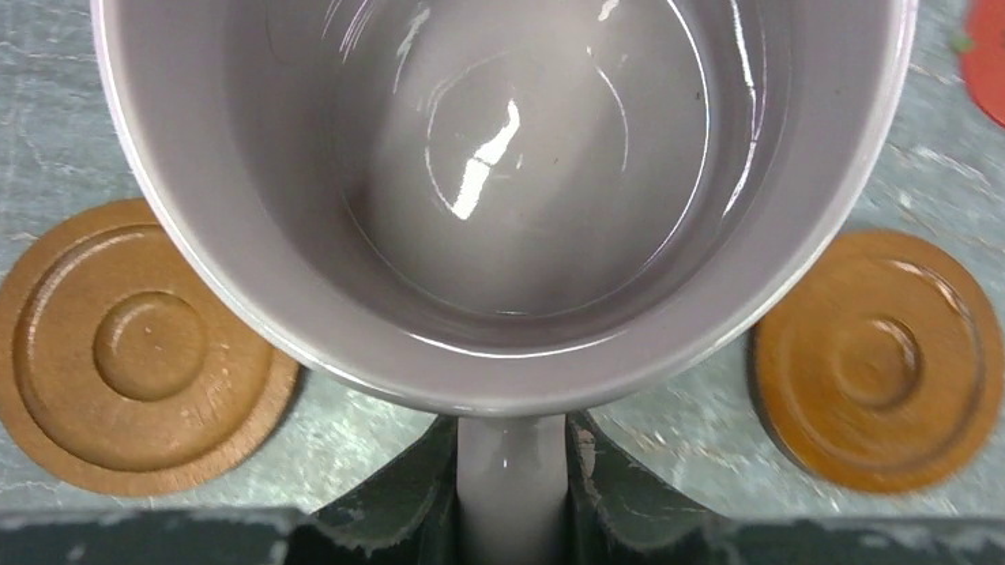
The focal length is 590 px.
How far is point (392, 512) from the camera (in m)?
0.08
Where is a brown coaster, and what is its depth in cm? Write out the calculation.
Location: (139, 387)
Opposite edges: (21, 258), (221, 473)
Apparent size = √((221 − 21)² + (473 − 258)²) = 294 px
True size ≈ 10.6 cm
Distance = focal length × true size / apparent size = 590 × 10.6 / 294 = 21.3 cm
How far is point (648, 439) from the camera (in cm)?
23.7
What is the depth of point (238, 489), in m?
0.22
